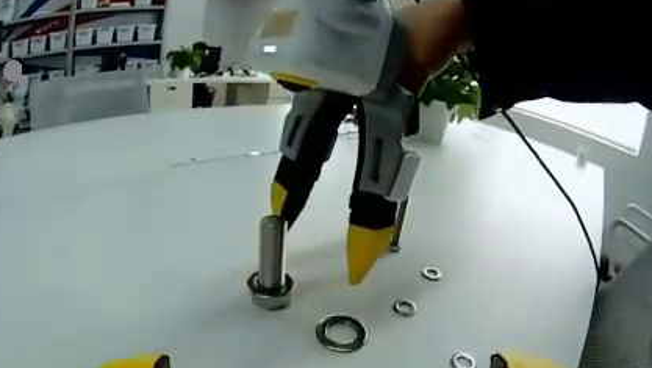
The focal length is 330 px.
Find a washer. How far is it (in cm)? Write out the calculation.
Position in the image: (335, 318)
Opposite edges: (316, 329), (367, 337)
Apparent size = √((367 - 316)² + (337 - 329)²) = 52 px
Physical size ≈ 3.7 cm
Depth = focal length · physical size / apparent size = 330 · 3.7 / 52 = 23.5 cm
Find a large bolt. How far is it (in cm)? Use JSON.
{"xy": [268, 285], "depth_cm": 23.9}
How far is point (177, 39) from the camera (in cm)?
474.8
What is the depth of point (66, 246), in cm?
26.8
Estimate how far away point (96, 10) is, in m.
3.579
